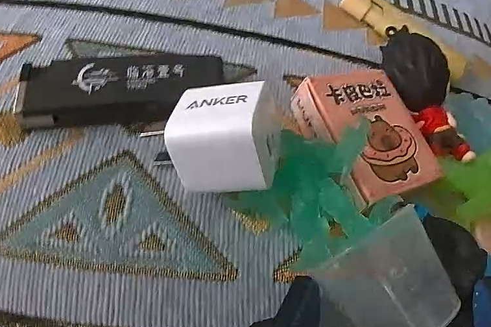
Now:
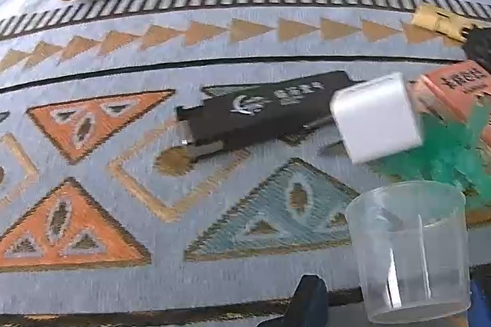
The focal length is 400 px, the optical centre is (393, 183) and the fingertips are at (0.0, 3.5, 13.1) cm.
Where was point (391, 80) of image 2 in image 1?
[246, 97]
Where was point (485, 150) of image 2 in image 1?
[353, 192]
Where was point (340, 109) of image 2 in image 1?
[171, 126]
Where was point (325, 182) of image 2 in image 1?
[150, 191]
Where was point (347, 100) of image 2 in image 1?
[184, 115]
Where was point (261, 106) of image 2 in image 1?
[104, 83]
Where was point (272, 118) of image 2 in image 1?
[110, 102]
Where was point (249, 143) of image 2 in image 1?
[86, 123]
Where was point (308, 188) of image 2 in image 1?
[128, 193]
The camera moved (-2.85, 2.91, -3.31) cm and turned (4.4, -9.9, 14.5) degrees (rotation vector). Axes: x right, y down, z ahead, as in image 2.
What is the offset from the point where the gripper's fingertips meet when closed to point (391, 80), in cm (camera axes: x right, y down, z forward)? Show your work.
Match in image 1: (246, 97)
Lens distortion: too large to triangulate
Depth ≈ 14.4 cm
Right of the camera = (x − centre x) × depth ÷ focal length = (391 − 393) × 14.4 ÷ 400 = -0.1 cm
Down from the camera = (y − centre y) × depth ÷ focal length = (80 − 183) × 14.4 ÷ 400 = -3.7 cm
Offset = (right, down, depth) − fingertips = (-0.1, -3.7, 14.4) − (0.0, 3.5, 13.1) = (-0.1, -7.2, 1.3) cm
Is that point where the fingertips would close? no
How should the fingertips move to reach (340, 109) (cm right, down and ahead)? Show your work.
Match in image 1: (171, 126)
Lens distortion: too large to triangulate
Depth ≈ 14.4 cm
Right of the camera = (x − centre x) × depth ÷ focal length = (340 − 393) × 14.4 ÷ 400 = -1.9 cm
Down from the camera = (y − centre y) × depth ÷ focal length = (109 − 183) × 14.4 ÷ 400 = -2.7 cm
Offset = (right, down, depth) − fingertips = (-1.9, -2.7, 14.4) − (0.0, 3.5, 13.1) = (-1.9, -6.2, 1.3) cm
Is that point where the fingertips would close? no
